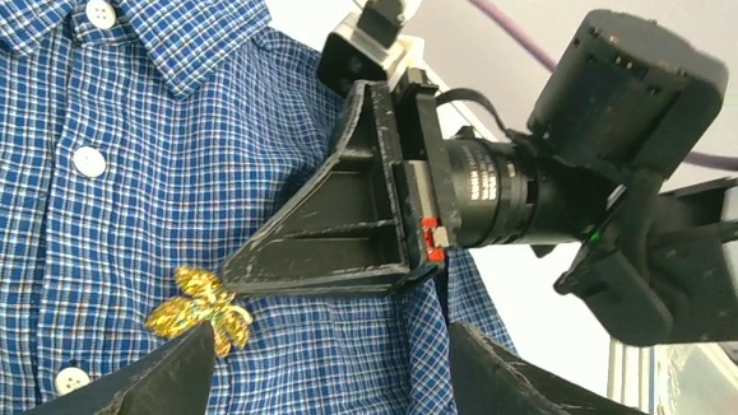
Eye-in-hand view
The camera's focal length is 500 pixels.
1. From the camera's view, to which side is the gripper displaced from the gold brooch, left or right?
Right
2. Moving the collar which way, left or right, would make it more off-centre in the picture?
Left
